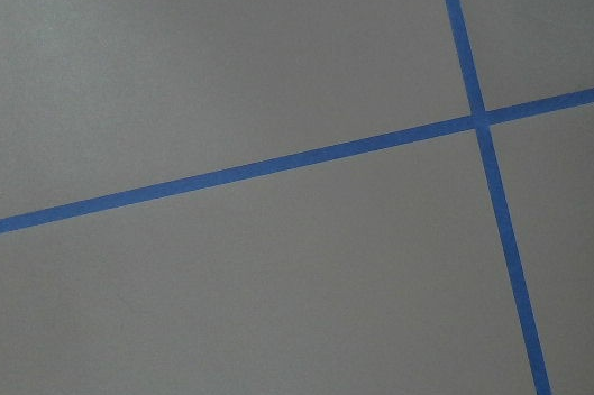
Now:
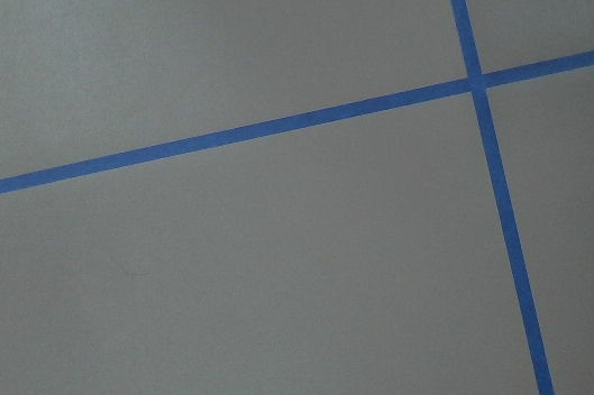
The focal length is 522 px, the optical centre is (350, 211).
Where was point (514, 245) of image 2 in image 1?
[520, 280]
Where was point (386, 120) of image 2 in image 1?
[392, 157]
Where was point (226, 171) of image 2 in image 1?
[233, 208]
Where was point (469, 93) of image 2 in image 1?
[473, 130]
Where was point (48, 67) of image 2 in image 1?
[55, 105]
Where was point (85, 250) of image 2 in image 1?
[94, 288]
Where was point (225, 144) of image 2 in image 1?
[232, 181]
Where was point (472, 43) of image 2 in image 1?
[476, 80]
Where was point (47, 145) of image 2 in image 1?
[55, 183]
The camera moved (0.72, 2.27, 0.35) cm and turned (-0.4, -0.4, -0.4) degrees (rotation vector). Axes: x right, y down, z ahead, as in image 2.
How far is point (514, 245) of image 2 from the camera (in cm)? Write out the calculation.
Match in image 1: (520, 280)
Lens distortion: small
Without the rotation = (520, 280) rotated by (0.4, 0.4, 0.4) degrees = (523, 278)
Shift in y = 278 - 245 = 33 px
Pixels from centre = 278 - 211 = 67 px
Depth = (focal length * move down - pixels from centre * move ahead) / shift = (522 * 2.27 - 67 * 0.35) / 33 = (1184.94 - 23.45) / 33 = 1161.49 / 33 = 35.2 cm
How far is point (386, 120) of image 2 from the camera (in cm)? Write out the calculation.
Match in image 1: (392, 157)
Lens distortion: small
Without the rotation = (392, 157) rotated by (0.4, 0.4, 0.4) degrees = (396, 154)
Shift in y = 154 - 120 = 34 px
Pixels from centre = 154 - 211 = -57 px
Depth = (focal length * move down - pixels from centre * move ahead) / shift = (522 * 2.27 - (-57) * 0.35) / 34 = (1184.94 - (-19.95)) / 34 = 1204.89 / 34 = 35.4 cm
